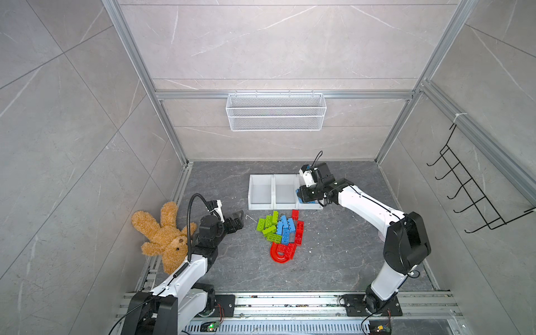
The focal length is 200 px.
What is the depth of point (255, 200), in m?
1.064
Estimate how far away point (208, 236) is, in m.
0.657
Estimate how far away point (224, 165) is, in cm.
120.6
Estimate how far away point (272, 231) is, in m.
0.928
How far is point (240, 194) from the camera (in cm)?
107.6
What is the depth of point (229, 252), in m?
0.883
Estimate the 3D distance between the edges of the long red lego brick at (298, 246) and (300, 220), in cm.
11.7
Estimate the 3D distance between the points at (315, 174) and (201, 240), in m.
0.444
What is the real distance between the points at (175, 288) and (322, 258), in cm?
59.6
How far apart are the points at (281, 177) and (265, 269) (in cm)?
44.9
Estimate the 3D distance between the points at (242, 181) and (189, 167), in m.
0.369
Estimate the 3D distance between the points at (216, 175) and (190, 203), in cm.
53.2
